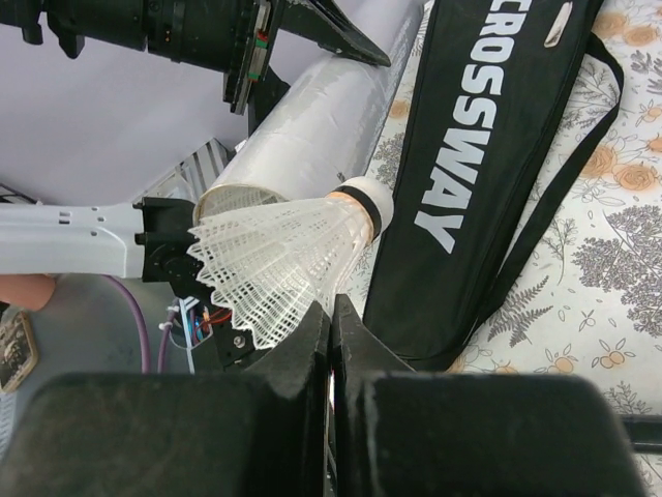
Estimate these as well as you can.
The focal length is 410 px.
Question: Say the depth of the shuttlecock seen at (x=279, y=264). Give it in centimetres. No need to be exact. Answer in JSON.
Answer: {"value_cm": 16}

Question: Point (x=309, y=355) vs point (x=567, y=308): is the first one nearer the camera? Answer in JSON.
Answer: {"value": true}

Question: Point (x=242, y=66) or point (x=367, y=24), which one's closer? Answer in JSON.
Answer: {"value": "point (x=242, y=66)"}

Question: The shuttlecock seen at (x=279, y=264) is how far from point (x=567, y=308), in centimetres? No need to be exact. Answer in JSON.
Answer: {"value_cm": 28}

Question: What depth does the camera see point (x=176, y=74) at, in centimetres? No need to be exact. Answer in JSON.
Answer: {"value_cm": 61}

Question: Which lies at the greater depth: point (x=570, y=462) or point (x=427, y=349)? Answer in JSON.
Answer: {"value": "point (x=427, y=349)"}

Question: How far from point (x=367, y=24) is point (x=176, y=74), in centimetres? No need to be exact. Answer in JSON.
Answer: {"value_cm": 40}

